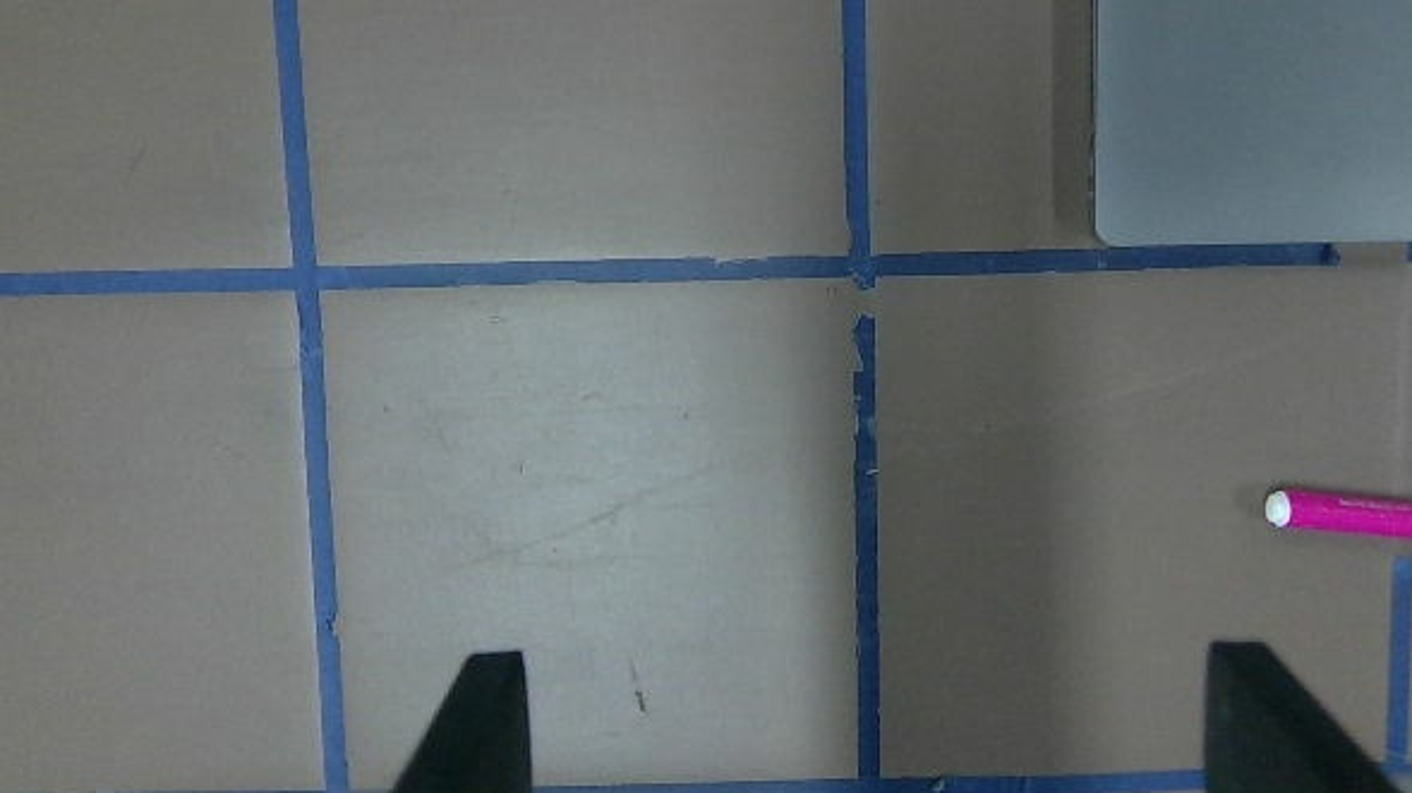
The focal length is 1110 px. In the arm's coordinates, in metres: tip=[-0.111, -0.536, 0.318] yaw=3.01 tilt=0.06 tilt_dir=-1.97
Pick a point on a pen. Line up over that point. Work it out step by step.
Pen: pixel (1290, 506)
Going straight down, the gripper lands at: (797, 361)
Error right in the image: about 0.214 m
Error up in the image: about -0.068 m
Image right, in the arm's axes = (cos(yaw), sin(yaw)) = (cos(3.01), sin(3.01)) = (-0.991, 0.131)
Image up, in the arm's axes = (-sin(yaw), cos(yaw)) = (-0.131, -0.991)
Move = error right * image right + error up * image up = 0.214 * (-0.991, 0.131) + (-0.068) * (-0.131, -0.991) = (-0.203, 0.095) m
New position = tip + move = (-0.111, -0.536) + (-0.203, 0.095) = (-0.314, -0.441) m
Length of the move = sqrt((-0.203)^2 + 0.095^2) = 0.224 m
Lined up before moving (within 0.02 m)? 0.224 >= 0.02, so no
